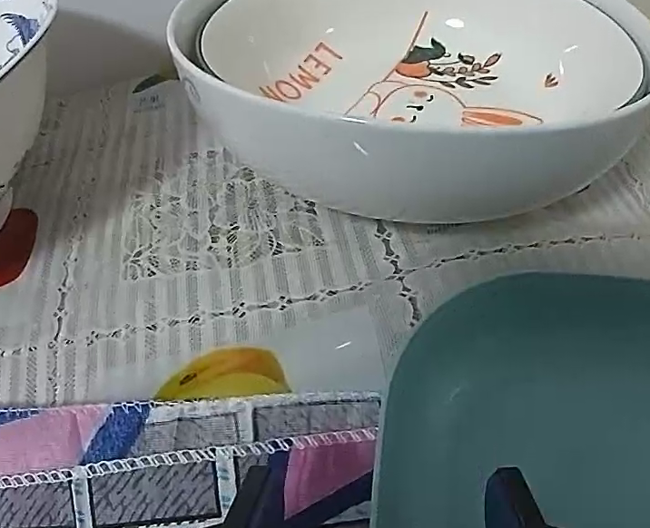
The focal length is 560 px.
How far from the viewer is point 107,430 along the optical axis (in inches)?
5.75

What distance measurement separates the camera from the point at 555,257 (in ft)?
0.616

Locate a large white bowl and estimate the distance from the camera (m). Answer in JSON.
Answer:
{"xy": [421, 164], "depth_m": 0.150}

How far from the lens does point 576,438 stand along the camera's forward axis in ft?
0.463

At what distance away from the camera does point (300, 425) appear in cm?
14.9

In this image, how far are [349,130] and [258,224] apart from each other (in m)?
0.080

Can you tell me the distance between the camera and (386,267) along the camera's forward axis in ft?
0.644

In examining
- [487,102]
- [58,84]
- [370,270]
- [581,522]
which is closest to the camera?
[581,522]

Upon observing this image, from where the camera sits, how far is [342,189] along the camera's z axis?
169 mm

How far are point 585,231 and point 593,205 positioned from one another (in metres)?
0.021

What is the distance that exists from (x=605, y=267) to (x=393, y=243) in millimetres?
79

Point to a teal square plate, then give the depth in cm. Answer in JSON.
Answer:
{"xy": [621, 491], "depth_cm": 13.1}

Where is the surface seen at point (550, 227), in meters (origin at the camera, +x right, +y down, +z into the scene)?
(0.087, -0.016, 0.205)

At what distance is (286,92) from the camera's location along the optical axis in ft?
0.804

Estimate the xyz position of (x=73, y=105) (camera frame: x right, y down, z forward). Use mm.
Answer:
(-144, -94, 290)

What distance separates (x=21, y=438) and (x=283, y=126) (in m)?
0.118

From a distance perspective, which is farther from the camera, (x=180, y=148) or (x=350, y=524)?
(x=180, y=148)

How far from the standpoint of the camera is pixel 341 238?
208 millimetres
